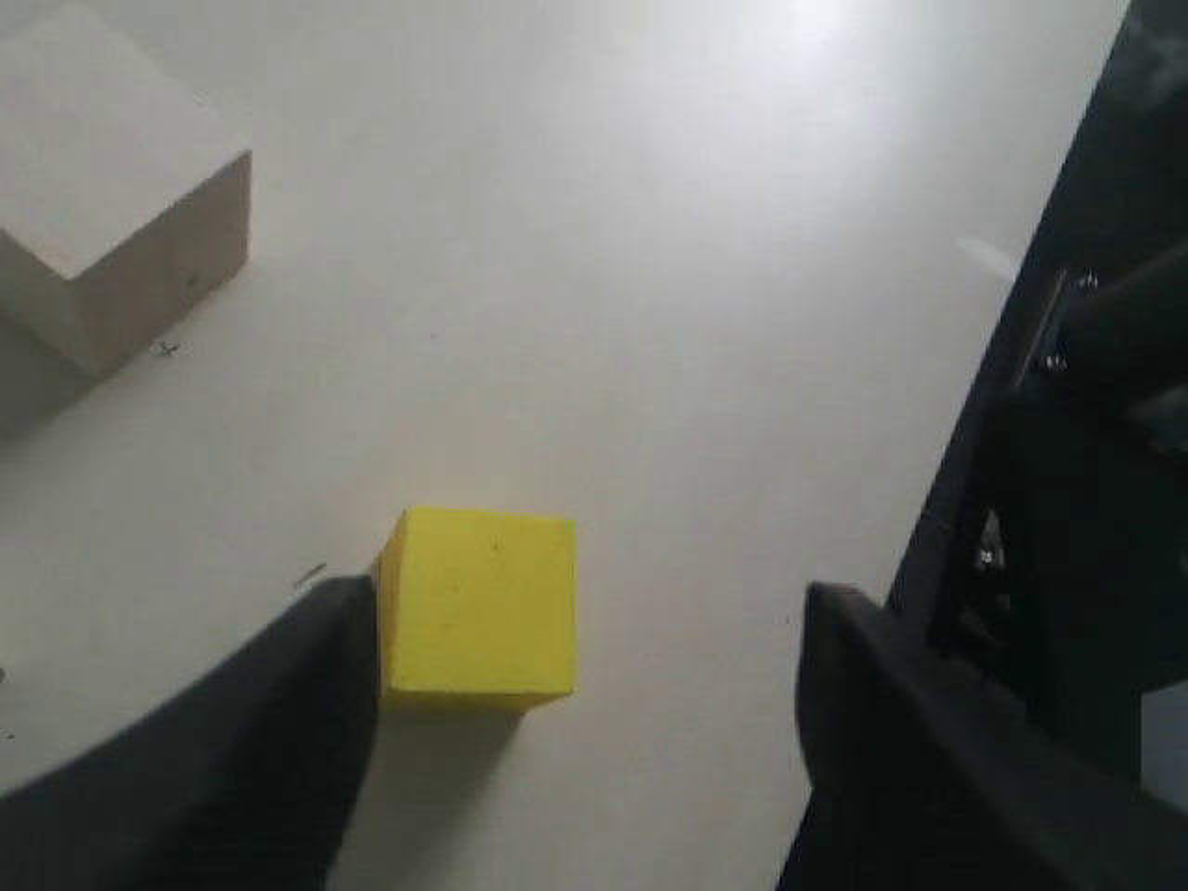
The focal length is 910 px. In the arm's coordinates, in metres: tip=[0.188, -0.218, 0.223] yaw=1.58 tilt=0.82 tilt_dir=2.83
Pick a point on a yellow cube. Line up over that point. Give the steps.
Yellow cube: pixel (476, 583)
Where the gripper would land: (375, 743)
Error right in the picture ≈ 0.019 m
Error up in the picture ≈ 0.046 m
Picture right, in the arm's axes = (cos(yaw), sin(yaw)) = (cos(1.58), sin(1.58)) = (-0.009, 1.000)
Picture up, in the arm's axes = (-sin(yaw), cos(yaw)) = (-1.000, -0.009)
Move = error right × picture right + error up × picture up = 0.019 × (-0.009, 1.000) + 0.046 × (-1.000, -0.009) = (-0.046, 0.019) m
Goal = tip + move = (0.188, -0.218) + (-0.046, 0.019) = (0.142, -0.199) m
Length of the move = √((-0.046)² + 0.019²) = 0.050 m
Lined up to begin with (within 0.02 m)? 0.050 ≥ 0.02, so no
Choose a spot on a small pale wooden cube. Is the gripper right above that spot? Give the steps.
Small pale wooden cube: pixel (125, 177)
Where the gripper would land: (375, 743)
Error right in the picture ≈ -0.106 m
Error up in the picture ≈ 0.168 m
Picture right, in the arm's axes = (cos(yaw), sin(yaw)) = (cos(1.58), sin(1.58)) = (-0.009, 1.000)
Picture up, in the arm's axes = (-sin(yaw), cos(yaw)) = (-1.000, -0.009)
Move = error right × picture right + error up × picture up = -0.106 × (-0.009, 1.000) + 0.168 × (-1.000, -0.009) = (-0.167, -0.108) m
Goal = tip + move = (0.188, -0.218) + (-0.167, -0.108) = (0.021, -0.326) m
Length of the move = √((-0.167)² + (-0.108)²) = 0.199 m
Lined up (within 0.02 m)? 0.199 ≥ 0.02, so no
